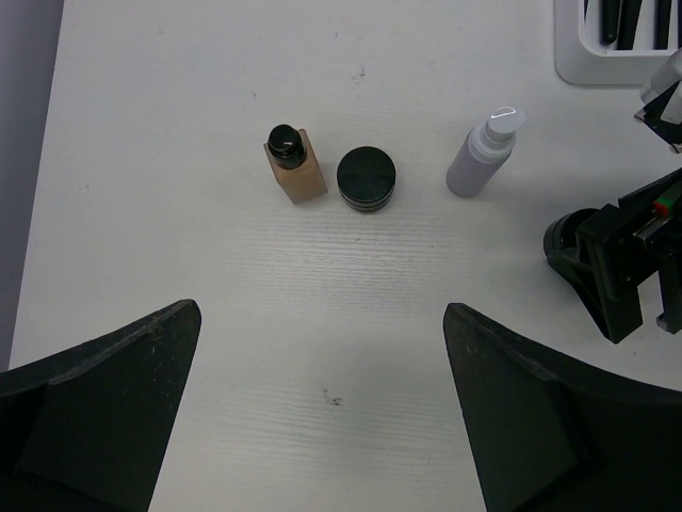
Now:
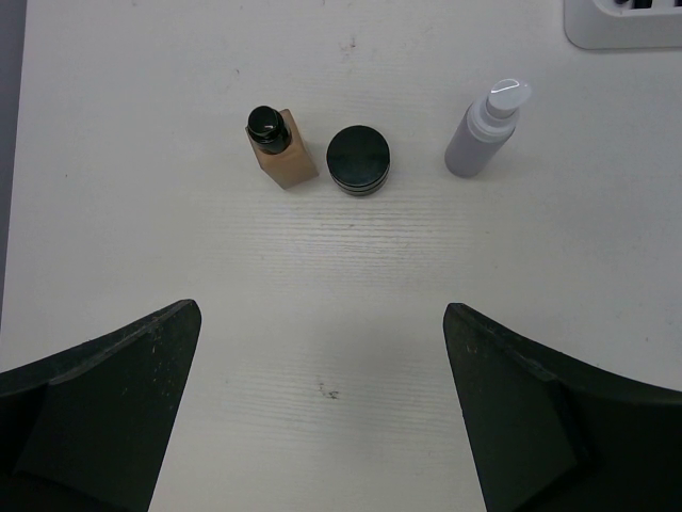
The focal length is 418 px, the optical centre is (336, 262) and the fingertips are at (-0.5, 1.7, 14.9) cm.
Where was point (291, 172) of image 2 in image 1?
[303, 188]
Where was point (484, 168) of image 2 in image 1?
[482, 188]
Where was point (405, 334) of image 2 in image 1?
[407, 343]
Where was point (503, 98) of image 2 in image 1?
[501, 123]
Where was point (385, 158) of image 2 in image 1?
[391, 177]
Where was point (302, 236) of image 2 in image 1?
[310, 248]
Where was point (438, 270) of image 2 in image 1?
[439, 283]
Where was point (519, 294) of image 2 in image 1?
[514, 308]
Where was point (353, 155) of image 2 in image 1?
[361, 173]
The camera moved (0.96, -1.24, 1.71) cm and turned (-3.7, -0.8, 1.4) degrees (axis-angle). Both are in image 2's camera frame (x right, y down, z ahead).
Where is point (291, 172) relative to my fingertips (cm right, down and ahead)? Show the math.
Match in image 1: (303, 188)
Lens distortion: small
With the camera's turn undone = (303, 188) rotated by (3.7, 0.8, -1.4) degrees = (306, 161)
Parallax in x = 306 - 291 = 15 px
Pixels from centre = 306 - 336 = -30 px
Depth = (focal length * move right - pixels from centre * move ahead) / parallax = (418 * 0.96 - (-30) * 1.71) / 15 = (401.28 - (-51.3)) / 15 = 452.58 / 15 = 30.2 cm
Right of the camera = (x - centre x) * depth / focal length = (291 - 336) * 30.2 / 418 = -3.3 cm
Down from the camera = (y - centre y) * depth / focal length = (172 - 262) * 30.2 / 418 = -6.5 cm
Offset = (right, down, depth) - fingertips = (-3.3, -6.5, 30.2) - (-0.5, 1.7, 14.9) = (-2.8, -8.2, 15.3) cm
Between the fingers? no
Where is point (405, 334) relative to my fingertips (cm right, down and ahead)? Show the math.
Match in image 1: (407, 343)
Lens distortion: small
With the camera's turn undone = (407, 343) rotated by (3.7, 0.8, -1.4) degrees = (414, 314)
Parallax in y = 314 - 334 = -20 px
Pixels from centre = 314 - 262 = 52 px
Depth = (focal length * move down - pixels from centre * move ahead) / parallax = (418 * (-1.24) - 52 * 1.71) / (-20) = (-518.32 - 88.92) / (-20) = -607.24 / (-20) = 30.4 cm
Right of the camera = (x - centre x) * depth / focal length = (405 - 336) * 30.4 / 418 = 5.0 cm
Down from the camera = (y - centre y) * depth / focal length = (334 - 262) * 30.4 / 418 = 5.2 cm
Offset = (right, down, depth) - fingertips = (5.0, 5.2, 30.4) - (-0.5, 1.7, 14.9) = (5.5, 3.5, 15.5) cm
Between the fingers? no
